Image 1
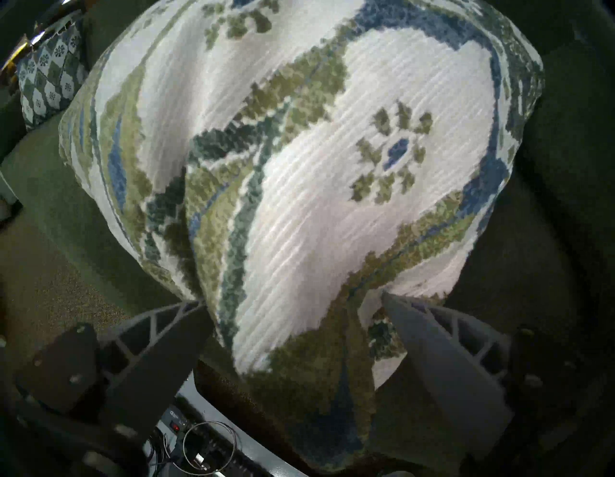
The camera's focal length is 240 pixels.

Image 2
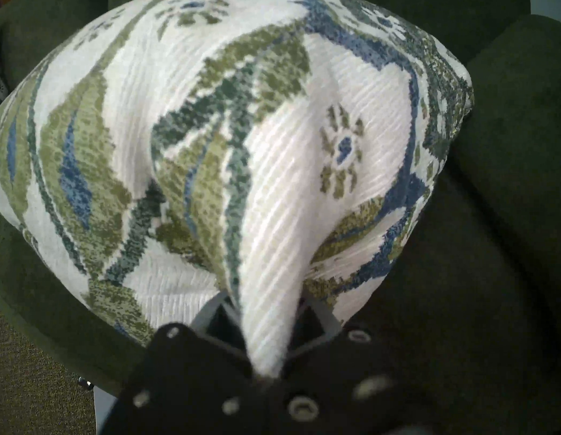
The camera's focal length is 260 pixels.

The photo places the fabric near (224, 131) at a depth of 7.0 cm.
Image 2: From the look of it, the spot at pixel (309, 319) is 9.1 cm from the camera.
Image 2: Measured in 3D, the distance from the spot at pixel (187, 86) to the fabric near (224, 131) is 1.9 cm.
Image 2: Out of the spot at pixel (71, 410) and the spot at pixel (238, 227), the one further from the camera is the spot at pixel (71, 410).
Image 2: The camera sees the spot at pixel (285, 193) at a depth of 7.1 cm.
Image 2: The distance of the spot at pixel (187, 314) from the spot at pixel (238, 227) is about 6.5 cm.
